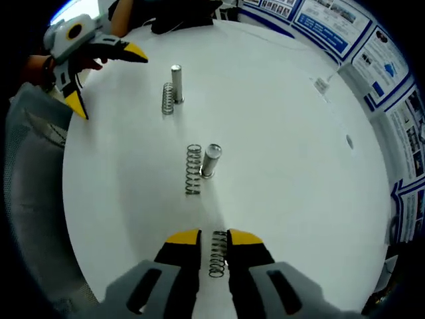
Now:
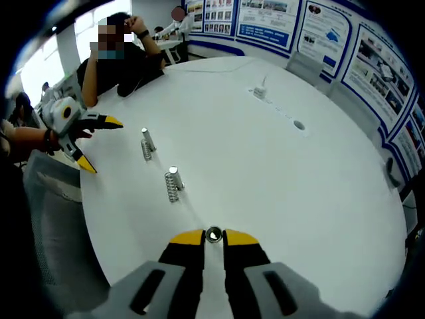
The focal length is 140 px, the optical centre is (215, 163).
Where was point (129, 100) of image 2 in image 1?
[162, 38]
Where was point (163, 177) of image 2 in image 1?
[184, 149]
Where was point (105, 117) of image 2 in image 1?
[126, 44]
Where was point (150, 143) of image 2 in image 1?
[177, 91]
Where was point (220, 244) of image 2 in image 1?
hidden
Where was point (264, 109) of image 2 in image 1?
[323, 106]
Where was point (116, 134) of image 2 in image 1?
[134, 72]
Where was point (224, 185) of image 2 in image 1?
[268, 189]
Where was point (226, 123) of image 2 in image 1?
[284, 104]
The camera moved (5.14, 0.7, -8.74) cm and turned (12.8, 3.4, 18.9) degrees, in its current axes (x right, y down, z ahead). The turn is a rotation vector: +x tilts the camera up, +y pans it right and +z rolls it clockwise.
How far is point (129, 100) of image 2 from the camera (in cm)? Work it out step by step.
In image 1: (162, 38)
Lens distortion: too large to triangulate
Depth ≈ 40.0 cm
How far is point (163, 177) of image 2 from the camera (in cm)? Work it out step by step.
In image 1: (184, 149)
Lens distortion: small
Corrected for the turn = (184, 149) rotated by (-12.8, -3.4, -18.9) degrees = (177, 192)
Parallax in y = 192 − 177 = 15 px
Pixels from centre = 192 − 163 = 29 px
Depth = (focal length × move down − pixels from centre × move ahead) / parallax = (140 × 0.7 − 29 × (-8.74)) / 15 = (98 − (-253.46)) / 15 = 351.46 / 15 = 23.4 cm
